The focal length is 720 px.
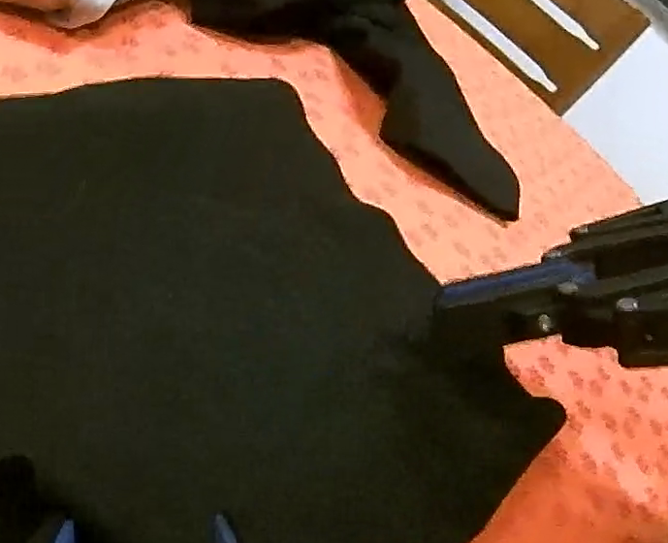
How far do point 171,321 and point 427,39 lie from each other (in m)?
0.43

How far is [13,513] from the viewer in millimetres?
143

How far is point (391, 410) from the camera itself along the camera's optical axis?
240 mm

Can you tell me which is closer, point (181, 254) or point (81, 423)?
point (81, 423)

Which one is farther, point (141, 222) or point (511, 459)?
point (511, 459)

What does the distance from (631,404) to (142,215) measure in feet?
0.93

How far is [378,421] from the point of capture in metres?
0.23

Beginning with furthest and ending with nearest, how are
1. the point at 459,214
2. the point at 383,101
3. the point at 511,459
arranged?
1. the point at 383,101
2. the point at 459,214
3. the point at 511,459

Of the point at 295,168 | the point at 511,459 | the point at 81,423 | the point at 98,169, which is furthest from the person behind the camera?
the point at 295,168

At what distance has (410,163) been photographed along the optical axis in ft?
1.32

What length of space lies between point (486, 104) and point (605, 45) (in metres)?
0.74

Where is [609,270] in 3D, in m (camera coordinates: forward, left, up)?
(0.264, -0.107, 0.003)

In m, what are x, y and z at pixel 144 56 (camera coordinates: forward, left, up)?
(0.327, 0.086, 0.105)

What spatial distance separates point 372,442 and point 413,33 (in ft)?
1.36

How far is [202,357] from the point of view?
0.684ft

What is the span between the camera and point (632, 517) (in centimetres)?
30.5

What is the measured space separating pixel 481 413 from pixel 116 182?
157 millimetres

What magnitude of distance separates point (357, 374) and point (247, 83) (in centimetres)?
14.7

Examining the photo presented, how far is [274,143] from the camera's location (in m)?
0.30

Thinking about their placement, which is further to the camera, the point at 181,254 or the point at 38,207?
the point at 181,254

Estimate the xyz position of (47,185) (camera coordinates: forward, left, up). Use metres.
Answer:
(0.213, 0.089, 0.028)

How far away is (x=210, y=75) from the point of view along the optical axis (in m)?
0.35

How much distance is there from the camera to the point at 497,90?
60.8cm
